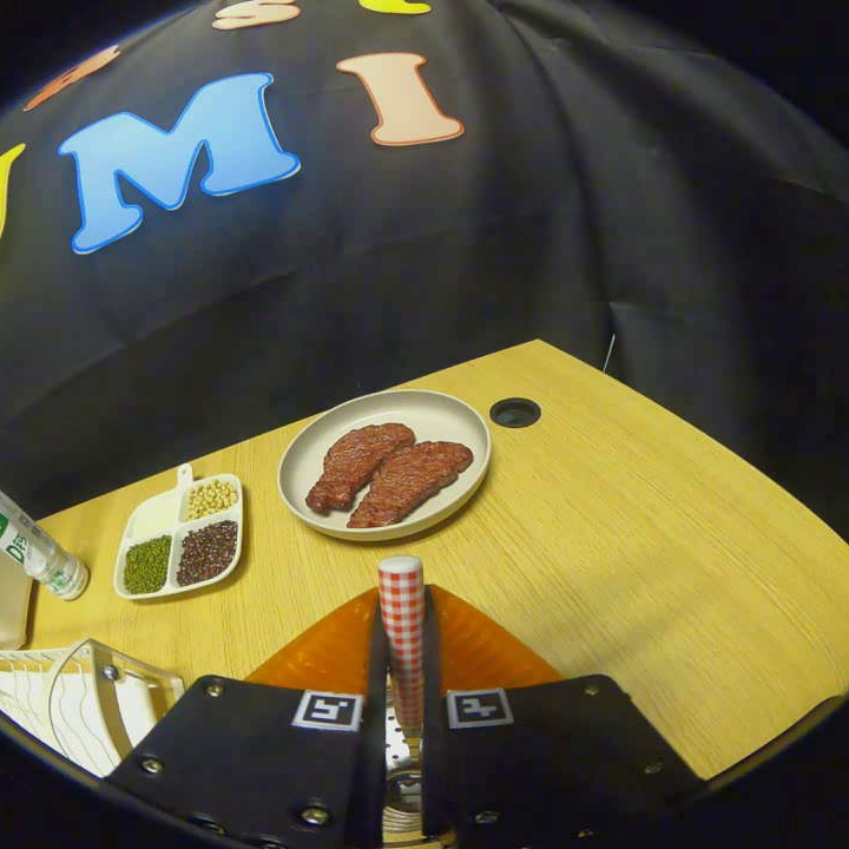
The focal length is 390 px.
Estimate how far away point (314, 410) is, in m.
0.61
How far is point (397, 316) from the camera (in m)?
0.59
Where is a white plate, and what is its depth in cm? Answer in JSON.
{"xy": [434, 414], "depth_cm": 39.1}
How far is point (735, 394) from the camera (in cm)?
51.7
